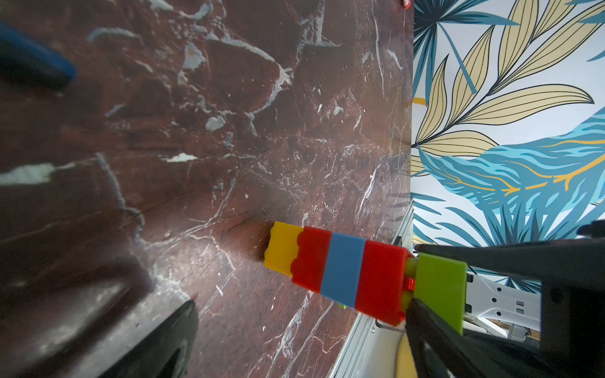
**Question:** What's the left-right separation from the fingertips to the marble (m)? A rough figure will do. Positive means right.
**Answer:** -0.04

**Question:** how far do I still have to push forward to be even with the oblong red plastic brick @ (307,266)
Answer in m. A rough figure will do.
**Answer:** 0.04

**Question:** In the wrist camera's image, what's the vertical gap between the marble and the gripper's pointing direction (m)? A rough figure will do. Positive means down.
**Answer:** -0.06

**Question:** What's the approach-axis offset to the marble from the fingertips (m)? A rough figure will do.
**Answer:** 0.07

